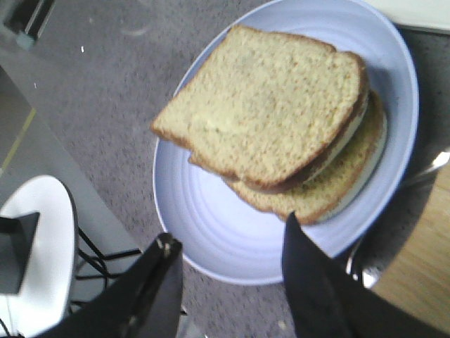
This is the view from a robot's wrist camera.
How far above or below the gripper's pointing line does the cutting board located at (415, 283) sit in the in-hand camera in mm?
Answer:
That's 45 mm down, gripper frame.
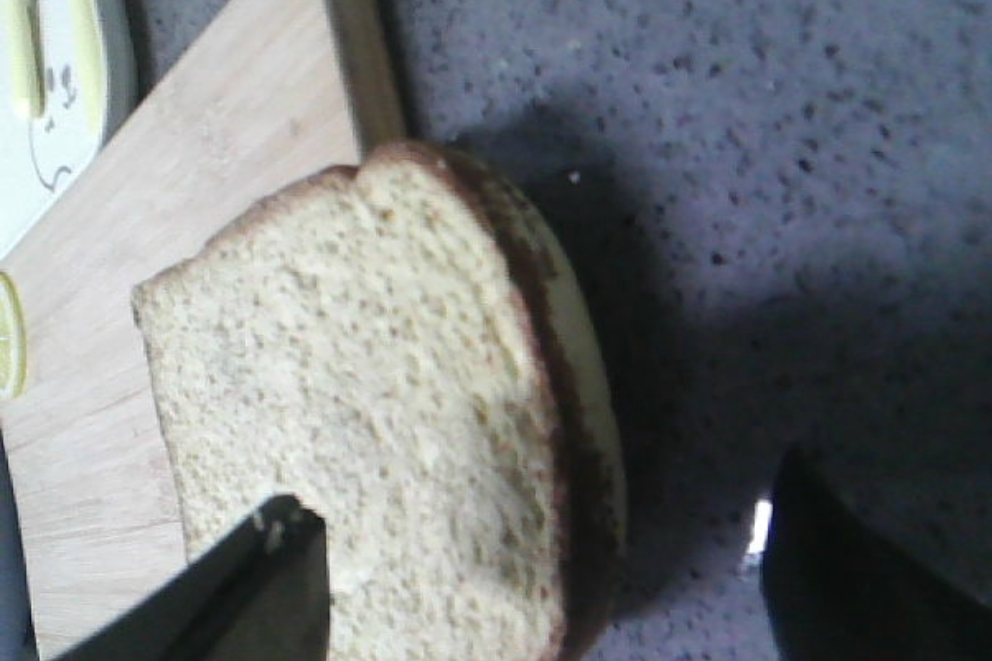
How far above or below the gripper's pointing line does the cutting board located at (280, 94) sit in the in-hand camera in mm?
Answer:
That's 53 mm up, gripper frame.
